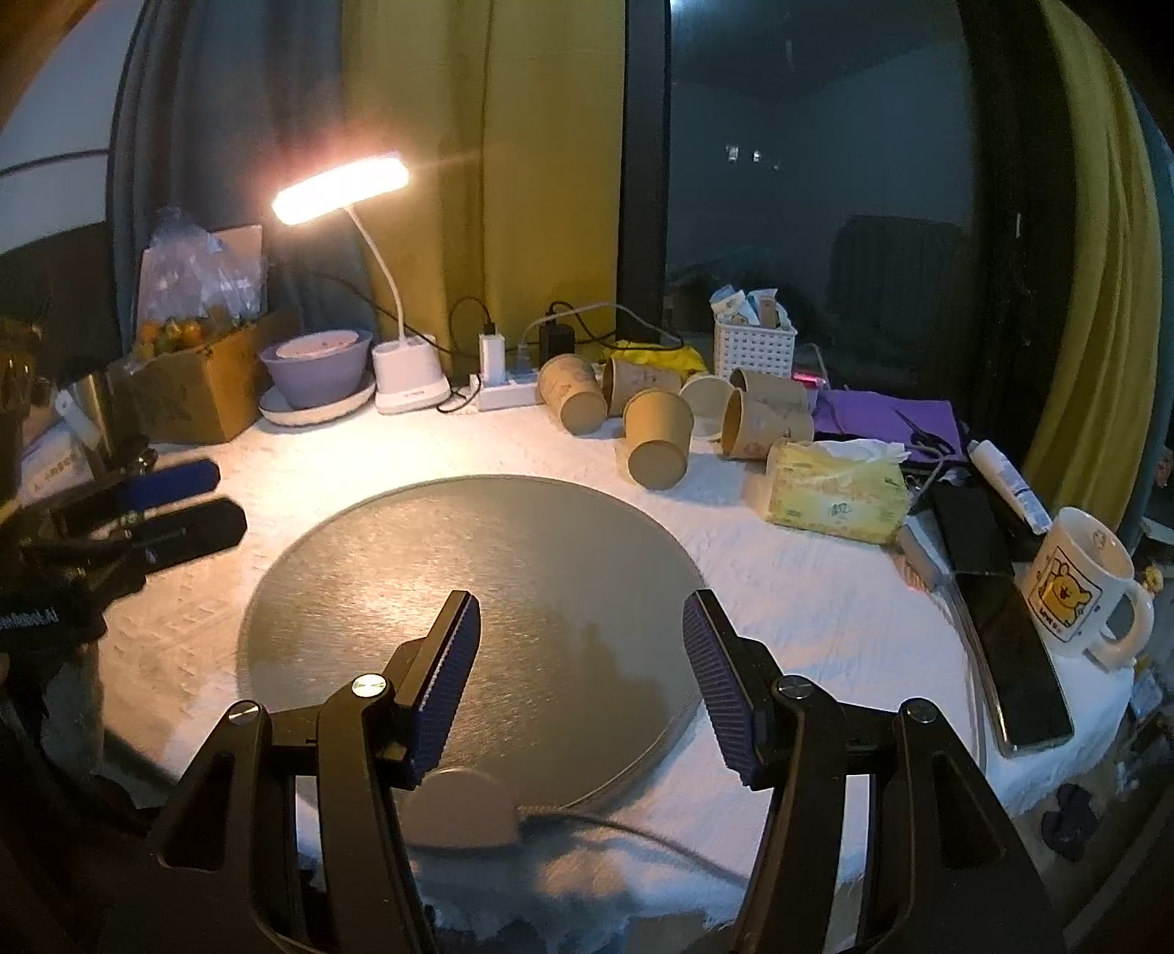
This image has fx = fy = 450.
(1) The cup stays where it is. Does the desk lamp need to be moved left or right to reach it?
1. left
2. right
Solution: 2. right
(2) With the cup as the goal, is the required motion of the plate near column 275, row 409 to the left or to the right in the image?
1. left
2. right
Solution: 2. right
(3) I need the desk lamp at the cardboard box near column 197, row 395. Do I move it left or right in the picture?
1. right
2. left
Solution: 2. left
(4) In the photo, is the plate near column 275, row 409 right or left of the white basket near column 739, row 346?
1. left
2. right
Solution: 1. left
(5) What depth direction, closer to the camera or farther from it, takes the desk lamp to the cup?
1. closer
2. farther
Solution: 1. closer
